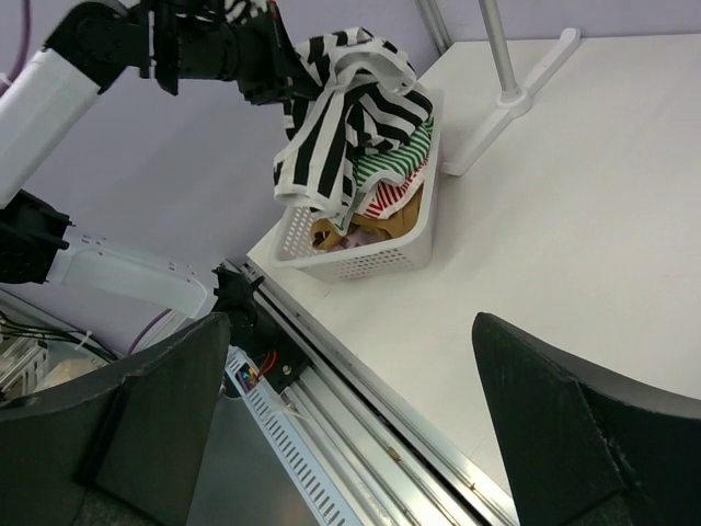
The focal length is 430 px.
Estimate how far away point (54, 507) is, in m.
0.07
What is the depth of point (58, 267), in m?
0.48
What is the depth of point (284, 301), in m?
0.78
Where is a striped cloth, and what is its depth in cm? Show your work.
Location: (370, 106)
Edges: (301, 205), (383, 39)
Span in the image = √((383 - 301)² + (205 - 39)²) = 185 px
Physical span ≈ 23.5 cm
Depth = focal length · physical span / span in the image = 430 · 23.5 / 185 = 54.6 cm
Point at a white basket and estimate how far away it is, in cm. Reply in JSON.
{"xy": [408, 252], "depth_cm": 58.3}
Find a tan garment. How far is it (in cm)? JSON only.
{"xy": [390, 229], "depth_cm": 62.7}
